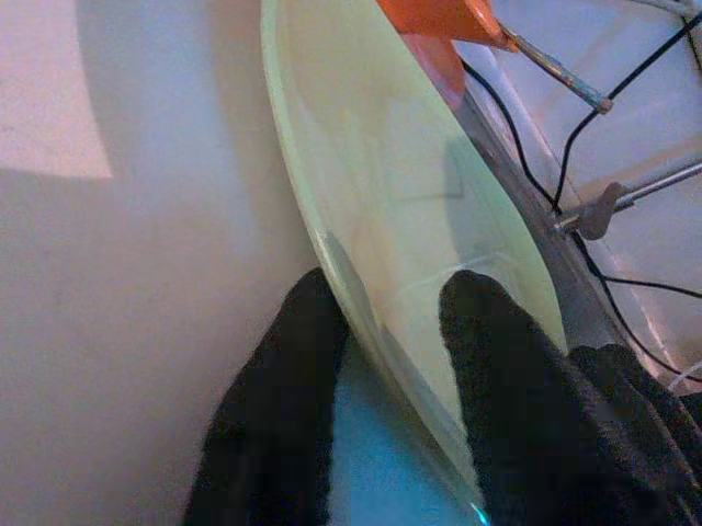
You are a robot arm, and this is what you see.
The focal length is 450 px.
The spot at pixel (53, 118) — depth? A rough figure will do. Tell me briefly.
That's 8cm.
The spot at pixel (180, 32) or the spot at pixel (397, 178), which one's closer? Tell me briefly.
The nearer one is the spot at pixel (180, 32).
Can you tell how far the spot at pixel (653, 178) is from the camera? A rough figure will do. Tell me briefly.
Approximately 53cm.
